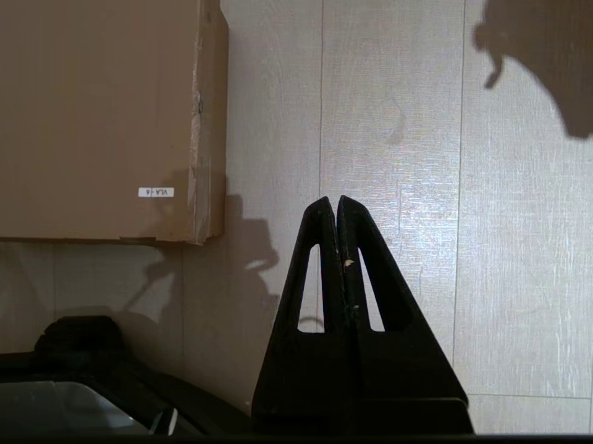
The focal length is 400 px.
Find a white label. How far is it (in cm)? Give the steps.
Pixel: (164, 192)
Edge pixels: (138, 192), (173, 192)
Size in the image = 173 - 138 = 35 px
Actual size ≈ 4.0 cm
Depth = focal length × actual size / size in the image = 400 × 4.0 / 35 = 45.7 cm
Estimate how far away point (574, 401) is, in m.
0.58
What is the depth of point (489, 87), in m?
0.58
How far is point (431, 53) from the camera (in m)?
0.58
